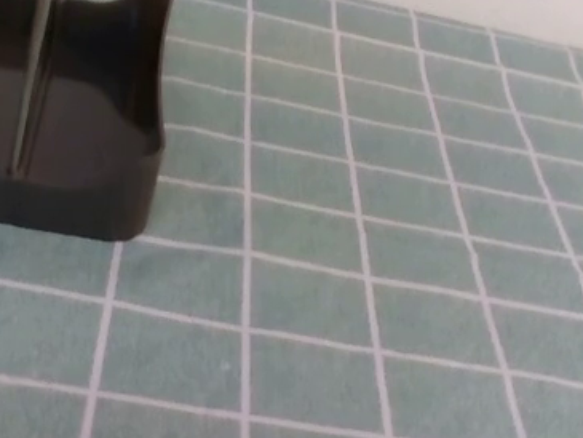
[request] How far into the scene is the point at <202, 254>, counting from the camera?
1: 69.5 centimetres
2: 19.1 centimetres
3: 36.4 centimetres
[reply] 3
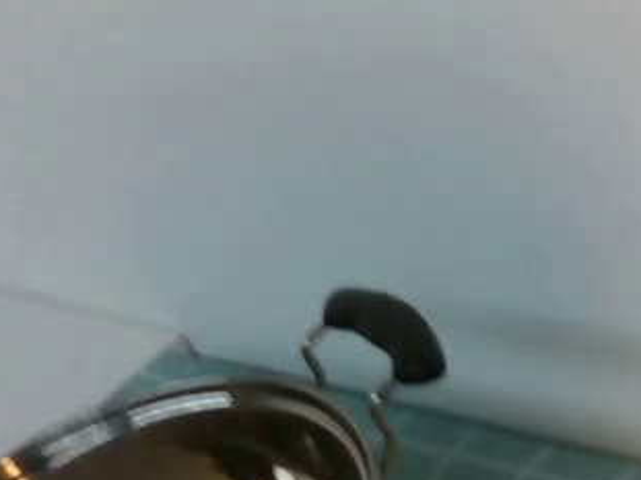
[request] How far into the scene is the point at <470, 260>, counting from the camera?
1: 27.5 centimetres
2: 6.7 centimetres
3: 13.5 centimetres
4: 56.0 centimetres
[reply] 4
